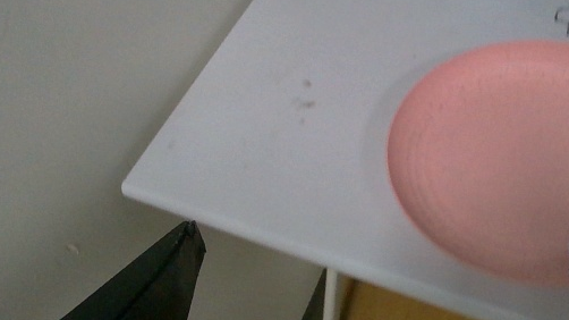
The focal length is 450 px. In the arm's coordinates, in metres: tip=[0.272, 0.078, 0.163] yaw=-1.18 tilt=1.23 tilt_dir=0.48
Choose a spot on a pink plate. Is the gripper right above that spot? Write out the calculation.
Pink plate: pixel (535, 158)
Going straight down, the gripper lands: below the image
Gap right in the image ≈ 0.106 m
Gap up in the image ≈ 0.179 m
Image right, in the arm's axes = (cos(yaw), sin(yaw)) = (cos(-1.18), sin(-1.18)) = (0.381, -0.925)
Image up, in the arm's axes = (-sin(yaw), cos(yaw)) = (0.925, 0.381)
Move = gap right · image right + gap up · image up = 0.106 · (0.381, -0.925) + 0.179 · (0.925, 0.381) = (0.206, -0.030) m
New position = tip + move = (0.272, 0.078) + (0.206, -0.030) = (0.478, 0.048) m
Length of the move = √(0.206² + (-0.030)²) = 0.208 m
Lined up (within 0.02 m)? 0.208 ≥ 0.02, so no
